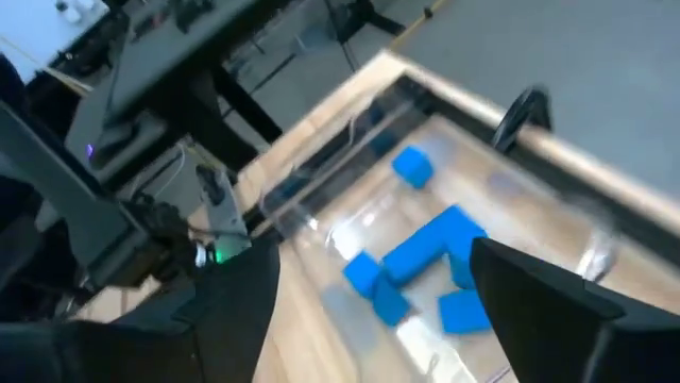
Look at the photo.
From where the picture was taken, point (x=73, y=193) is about 13.7 inches away.
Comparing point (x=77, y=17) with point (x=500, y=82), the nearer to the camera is point (x=500, y=82).
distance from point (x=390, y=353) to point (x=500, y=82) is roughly 60.4 inches
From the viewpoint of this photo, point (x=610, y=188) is 11.0 inches away.
